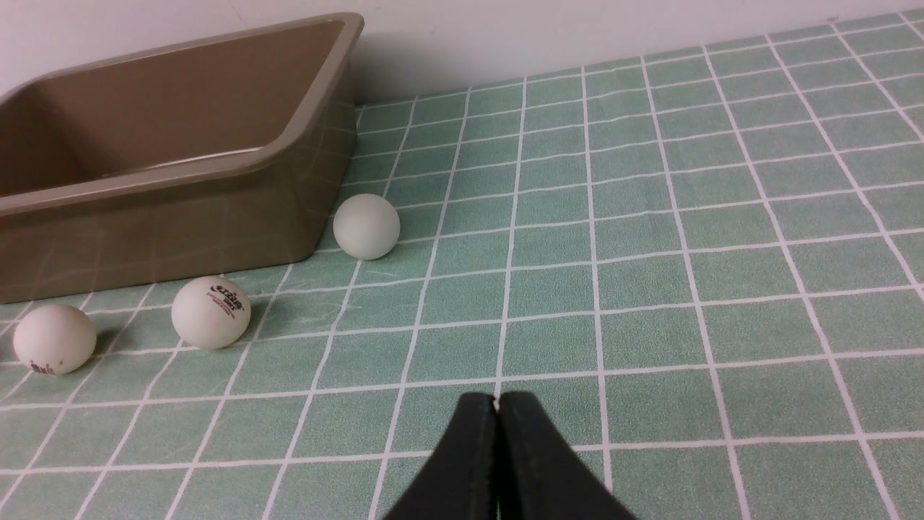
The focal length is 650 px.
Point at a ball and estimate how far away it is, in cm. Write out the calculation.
Location: (367, 222)
Opposite edges: (343, 203), (390, 250)
Span in the image = sqrt((390 - 343)^2 + (250 - 203)^2) = 66 px
True span: about 3.9 cm
Distance from the camera = focal length * true span / span in the image = 650 * 3.9 / 66 = 38.4 cm
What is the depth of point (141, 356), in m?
0.378
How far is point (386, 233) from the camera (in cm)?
38.6
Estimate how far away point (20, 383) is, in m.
0.383
